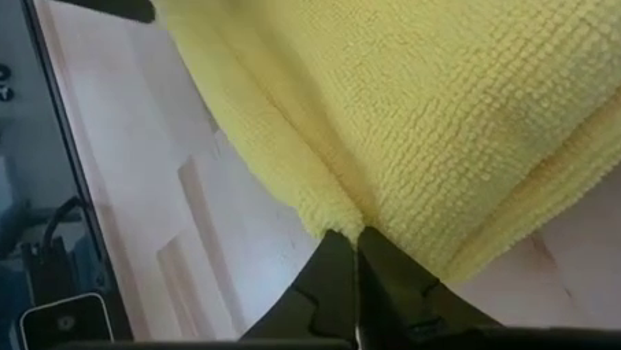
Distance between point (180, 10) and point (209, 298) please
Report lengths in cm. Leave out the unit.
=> 12.7
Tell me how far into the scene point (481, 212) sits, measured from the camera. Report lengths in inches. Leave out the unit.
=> 4.0
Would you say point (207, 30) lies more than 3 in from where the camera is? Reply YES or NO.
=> YES
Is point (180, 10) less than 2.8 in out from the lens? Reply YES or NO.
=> NO
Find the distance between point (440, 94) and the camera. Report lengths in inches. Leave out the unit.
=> 4.0
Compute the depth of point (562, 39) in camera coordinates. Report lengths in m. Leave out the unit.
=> 0.087
